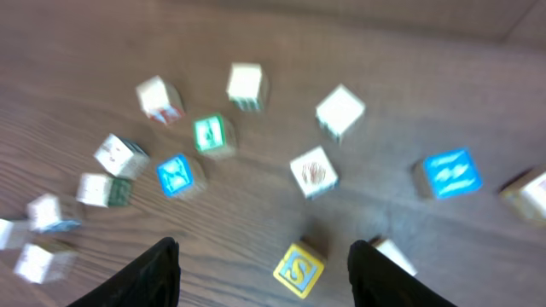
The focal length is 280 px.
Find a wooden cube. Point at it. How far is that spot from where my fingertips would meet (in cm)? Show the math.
Where the fingertips would meet: at (270, 254), depth ≈ 9.5 cm
Wooden cube: at (300, 268), depth ≈ 21.4 cm
Ahead = object depth − fingertip depth = 21.4 − 9.5 = 11.9 cm
Right of the fingertips ≈ 2.4 cm
Down from the fingertips ≈ 5.5 cm
Distance = √(ahead² + right² + down²) = √(11.9² + 2.4² + 5.5²) = 13.3 cm
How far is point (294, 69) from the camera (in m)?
0.289
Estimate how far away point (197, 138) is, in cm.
26.3
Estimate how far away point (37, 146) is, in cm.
35.9
